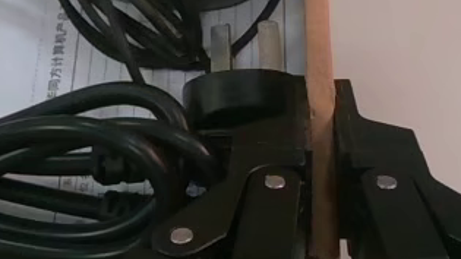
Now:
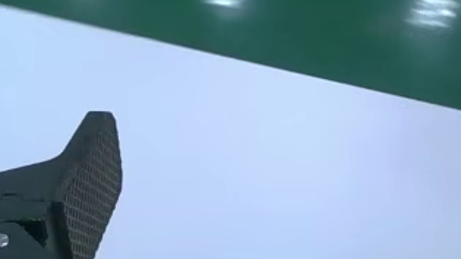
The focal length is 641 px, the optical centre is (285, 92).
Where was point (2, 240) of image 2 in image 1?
on the gripper
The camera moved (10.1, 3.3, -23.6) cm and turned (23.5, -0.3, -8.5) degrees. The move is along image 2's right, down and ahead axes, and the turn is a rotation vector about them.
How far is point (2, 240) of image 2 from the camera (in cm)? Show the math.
Match in image 1: it moves with the camera, so can't triangulate
Depth by eye ≈ 9.9 cm
